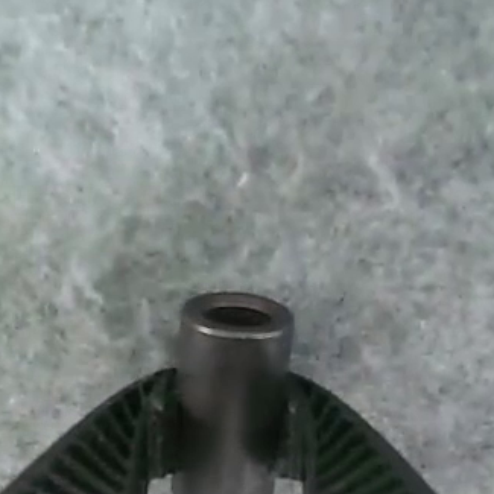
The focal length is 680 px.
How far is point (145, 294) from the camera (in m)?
0.125
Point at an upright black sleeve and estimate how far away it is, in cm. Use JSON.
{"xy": [231, 359], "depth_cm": 10.6}
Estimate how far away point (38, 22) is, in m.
0.115
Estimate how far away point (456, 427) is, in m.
0.129
